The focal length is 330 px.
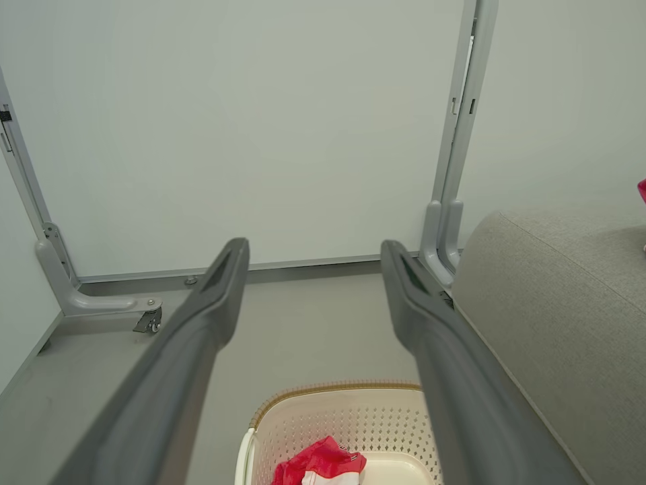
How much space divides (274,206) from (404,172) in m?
0.35

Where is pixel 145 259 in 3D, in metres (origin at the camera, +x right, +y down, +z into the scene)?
(-0.460, 0.043, 0.830)

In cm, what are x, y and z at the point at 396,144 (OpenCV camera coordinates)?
(18.1, -24.3, 81.5)

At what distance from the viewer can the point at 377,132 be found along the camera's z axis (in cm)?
79.2

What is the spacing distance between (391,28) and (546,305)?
2.000 ft

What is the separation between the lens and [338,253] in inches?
36.89

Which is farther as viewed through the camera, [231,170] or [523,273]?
[231,170]

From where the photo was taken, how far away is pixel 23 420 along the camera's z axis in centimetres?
57.3

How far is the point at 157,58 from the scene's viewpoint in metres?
0.62

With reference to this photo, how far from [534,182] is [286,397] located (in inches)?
35.03

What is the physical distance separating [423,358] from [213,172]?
2.495 feet

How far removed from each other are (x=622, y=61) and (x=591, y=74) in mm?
93

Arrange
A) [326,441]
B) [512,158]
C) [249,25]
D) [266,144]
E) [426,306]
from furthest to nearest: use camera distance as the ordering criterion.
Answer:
[512,158] → [266,144] → [249,25] → [326,441] → [426,306]

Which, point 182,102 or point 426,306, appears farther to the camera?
point 182,102

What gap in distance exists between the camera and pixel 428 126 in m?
0.81

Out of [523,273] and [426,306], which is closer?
[426,306]

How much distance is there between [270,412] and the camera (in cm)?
46.5

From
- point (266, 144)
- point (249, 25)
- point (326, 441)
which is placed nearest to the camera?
point (326, 441)

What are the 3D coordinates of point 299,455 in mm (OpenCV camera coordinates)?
(-35, 319, 495)

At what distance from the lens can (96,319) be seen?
2.463ft

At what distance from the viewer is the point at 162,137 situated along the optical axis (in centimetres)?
69.7

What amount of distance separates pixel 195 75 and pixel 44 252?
47.9 cm

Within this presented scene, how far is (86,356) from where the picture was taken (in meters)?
0.71
